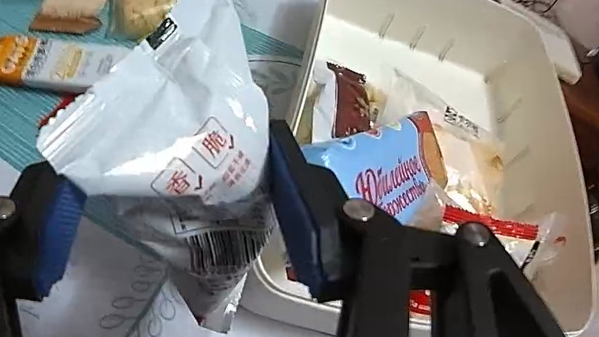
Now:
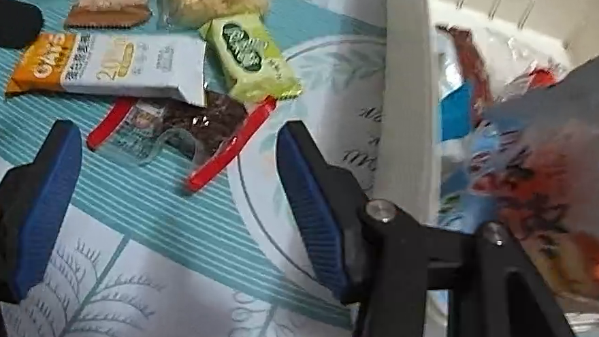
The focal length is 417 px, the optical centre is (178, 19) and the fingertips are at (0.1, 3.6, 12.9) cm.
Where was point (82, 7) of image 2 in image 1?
[45, 15]
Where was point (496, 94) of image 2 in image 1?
[376, 130]
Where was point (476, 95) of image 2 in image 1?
[348, 131]
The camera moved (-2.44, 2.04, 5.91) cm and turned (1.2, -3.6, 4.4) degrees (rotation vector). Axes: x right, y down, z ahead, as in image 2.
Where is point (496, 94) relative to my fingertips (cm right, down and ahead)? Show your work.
Same point in image 1: (376, 130)
Lens distortion: too large to triangulate
Estimated depth ≈ 20.1 cm
Right of the camera ≈ 19.8 cm
Down from the camera ≈ 4.7 cm
From the fingertips = (right, down, depth) - fingertips = (19.8, 4.7, 20.1) - (0.1, 3.6, 12.9) = (19.7, 1.1, 7.2) cm
Between the fingers? no
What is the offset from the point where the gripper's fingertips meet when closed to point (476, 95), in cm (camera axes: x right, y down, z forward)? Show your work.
Same point in image 1: (348, 131)
Lens distortion: too large to triangulate
Estimated depth ≈ 19.7 cm
Right of the camera ≈ 17.6 cm
Down from the camera ≈ 4.5 cm
From the fingertips = (right, down, depth) - fingertips = (17.6, 4.5, 19.7) - (0.1, 3.6, 12.9) = (17.5, 0.9, 6.8) cm
Between the fingers? no
